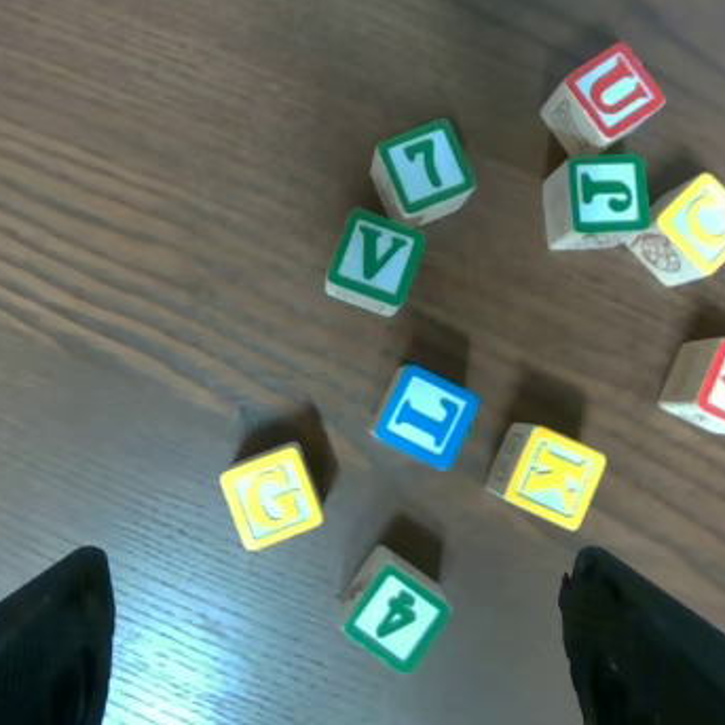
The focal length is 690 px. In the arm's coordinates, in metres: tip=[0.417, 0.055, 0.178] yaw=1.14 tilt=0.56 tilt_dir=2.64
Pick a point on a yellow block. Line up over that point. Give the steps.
Yellow block: at (269, 485)
Going straight down, the gripper lands at: (309, 482)
Offset right in the picture ≈ -0.015 m
Offset up in the picture ≈ -0.001 m
Picture right, in the arm's axes = (cos(yaw), sin(yaw)) = (cos(1.14), sin(1.14)) = (0.418, 0.909)
Picture up, in the arm's axes = (-sin(yaw), cos(yaw)) = (-0.909, 0.418)
Move = offset right * picture right + offset up * picture up = -0.015 * (0.418, 0.909) + (-0.001) * (-0.909, 0.418) = (-0.005, -0.014) m
Goal = tip + move = (0.417, 0.055) + (-0.005, -0.014) = (0.412, 0.041) m
Distance to move = sqrt((-0.005)^2 + (-0.014)^2) = 0.015 m
Lined up before moving (within 0.02 m)? 0.015 < 0.02, so yes
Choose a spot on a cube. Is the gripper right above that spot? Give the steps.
Cube: at (546, 472)
Going straight down, the gripper lands at: (309, 482)
Offset right in the picture ≈ 0.087 m
Offset up in the picture ≈ 0.005 m
Picture right, in the arm's axes = (cos(yaw), sin(yaw)) = (cos(1.14), sin(1.14)) = (0.418, 0.909)
Picture up, in the arm's axes = (-sin(yaw), cos(yaw)) = (-0.909, 0.418)
Move = offset right * picture right + offset up * picture up = 0.087 * (0.418, 0.909) + 0.005 * (-0.909, 0.418) = (0.032, 0.081) m
Goal = tip + move = (0.417, 0.055) + (0.032, 0.081) = (0.449, 0.136) m
Distance to move = sqrt(0.032^2 + 0.081^2) = 0.087 m
Lined up (within 0.02 m)? 0.087 >= 0.02, so no
